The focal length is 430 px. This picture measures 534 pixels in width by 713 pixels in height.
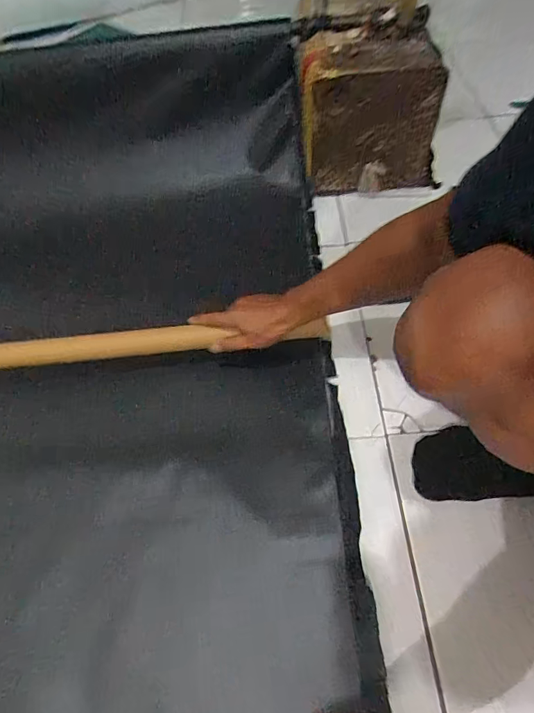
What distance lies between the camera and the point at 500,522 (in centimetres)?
54.3

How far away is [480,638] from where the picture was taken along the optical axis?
493mm

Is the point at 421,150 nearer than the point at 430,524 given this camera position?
No

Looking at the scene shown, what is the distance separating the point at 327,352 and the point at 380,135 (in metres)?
0.44

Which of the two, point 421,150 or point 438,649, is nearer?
point 438,649

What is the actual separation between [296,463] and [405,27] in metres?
0.78

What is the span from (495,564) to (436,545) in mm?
70

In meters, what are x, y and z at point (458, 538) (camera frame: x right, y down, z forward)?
(0.240, 0.228, 0.543)

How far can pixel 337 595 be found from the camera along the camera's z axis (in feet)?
1.71

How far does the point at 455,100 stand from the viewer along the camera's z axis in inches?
31.67

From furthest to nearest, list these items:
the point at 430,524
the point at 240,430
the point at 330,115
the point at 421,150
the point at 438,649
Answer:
1. the point at 421,150
2. the point at 330,115
3. the point at 240,430
4. the point at 430,524
5. the point at 438,649

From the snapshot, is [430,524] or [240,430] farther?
[240,430]

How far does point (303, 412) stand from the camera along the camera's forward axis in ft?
2.14

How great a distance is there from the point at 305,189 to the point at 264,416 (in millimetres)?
499

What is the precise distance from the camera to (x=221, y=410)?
0.65m

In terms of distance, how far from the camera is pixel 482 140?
1.08 metres

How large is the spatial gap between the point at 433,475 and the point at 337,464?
5.02 inches

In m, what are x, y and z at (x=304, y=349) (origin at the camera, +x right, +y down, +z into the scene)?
(0.059, -0.012, 0.684)

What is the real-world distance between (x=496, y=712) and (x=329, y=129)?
33.95 inches

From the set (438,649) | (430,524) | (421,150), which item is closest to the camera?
(438,649)

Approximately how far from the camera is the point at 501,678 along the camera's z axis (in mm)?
469

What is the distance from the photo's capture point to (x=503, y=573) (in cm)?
52.2

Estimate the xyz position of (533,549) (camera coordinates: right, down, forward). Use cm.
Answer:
(32.5, 23.5, 52.7)
